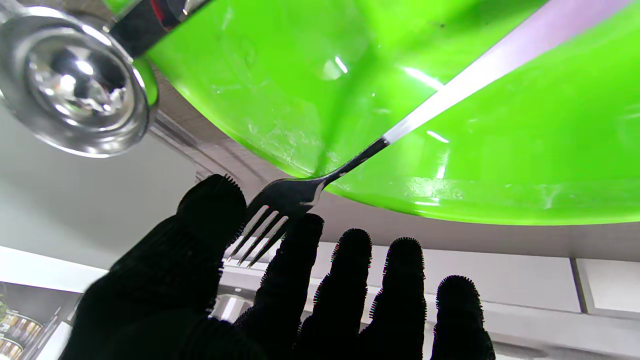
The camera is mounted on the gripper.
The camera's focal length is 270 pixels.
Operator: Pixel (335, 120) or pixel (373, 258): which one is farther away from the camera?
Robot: Pixel (373, 258).
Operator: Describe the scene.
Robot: A black gripper with several fingers reaches towards a metal fork lying against a glossy, bright green surface that looks like a plate or bowl. A shiny, round metal object is in the upper left corner. Pale, cabinet-like surfaces and some blurry items are in the background.
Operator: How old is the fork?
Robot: The photo doesn't show how old the fork is, so I can't tell.
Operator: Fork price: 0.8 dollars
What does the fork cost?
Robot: 0.8 dollars
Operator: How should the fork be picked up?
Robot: Gently, by its handle, avoiding the tines.
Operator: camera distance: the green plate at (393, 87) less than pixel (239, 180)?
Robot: Yes.
